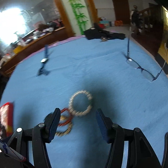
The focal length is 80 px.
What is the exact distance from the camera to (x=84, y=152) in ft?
0.41

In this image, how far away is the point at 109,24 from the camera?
2866 mm

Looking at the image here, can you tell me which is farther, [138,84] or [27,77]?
[27,77]

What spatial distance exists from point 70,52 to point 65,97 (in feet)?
0.82

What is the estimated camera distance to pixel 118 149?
39 mm

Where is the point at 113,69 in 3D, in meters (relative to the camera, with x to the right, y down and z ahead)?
(0.100, -0.051, 0.253)

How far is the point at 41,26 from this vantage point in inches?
20.73

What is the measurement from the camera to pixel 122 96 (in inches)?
7.51

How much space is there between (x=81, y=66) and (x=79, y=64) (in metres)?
0.01

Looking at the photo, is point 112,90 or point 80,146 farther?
point 112,90

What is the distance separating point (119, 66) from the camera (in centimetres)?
25.6

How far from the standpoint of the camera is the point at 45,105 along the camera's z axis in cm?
22.1

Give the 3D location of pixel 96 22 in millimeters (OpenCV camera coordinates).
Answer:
(121, -553, 547)

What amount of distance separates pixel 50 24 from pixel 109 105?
0.81m

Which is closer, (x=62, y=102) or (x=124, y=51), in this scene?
(x=62, y=102)

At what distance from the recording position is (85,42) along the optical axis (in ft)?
1.37

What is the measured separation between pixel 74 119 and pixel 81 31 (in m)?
0.85

